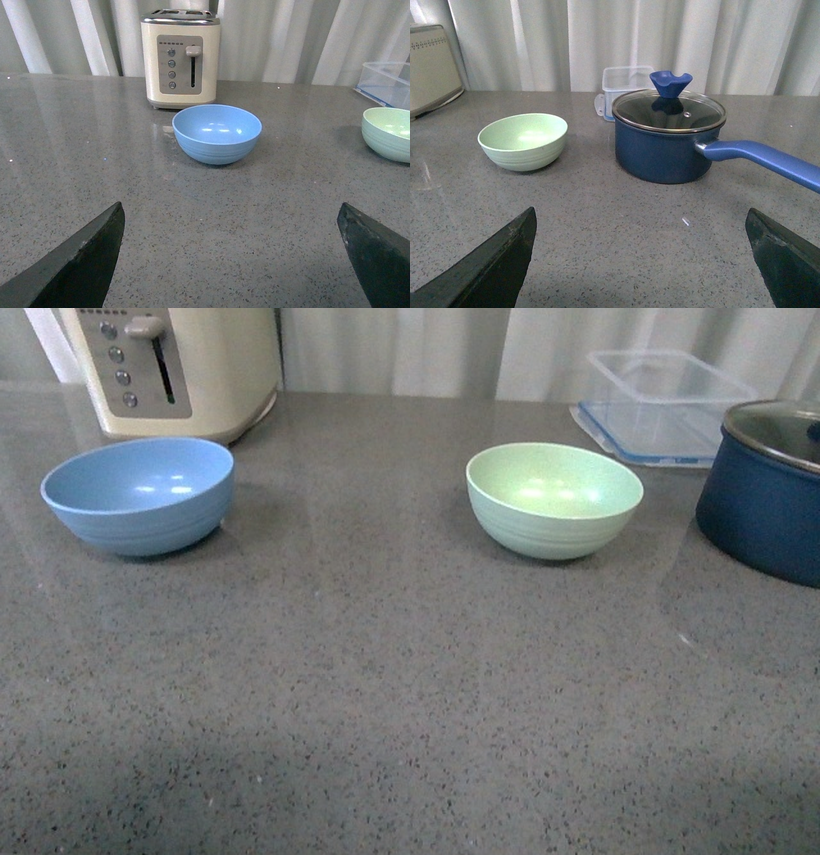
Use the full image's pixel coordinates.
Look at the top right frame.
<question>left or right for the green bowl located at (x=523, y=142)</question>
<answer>I'd say left.</answer>
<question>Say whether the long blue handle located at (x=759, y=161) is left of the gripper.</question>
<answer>no</answer>
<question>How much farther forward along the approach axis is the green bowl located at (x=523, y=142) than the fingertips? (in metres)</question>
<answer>Estimated 0.325 metres.</answer>
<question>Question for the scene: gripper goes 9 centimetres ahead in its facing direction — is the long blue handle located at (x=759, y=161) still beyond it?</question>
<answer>yes</answer>
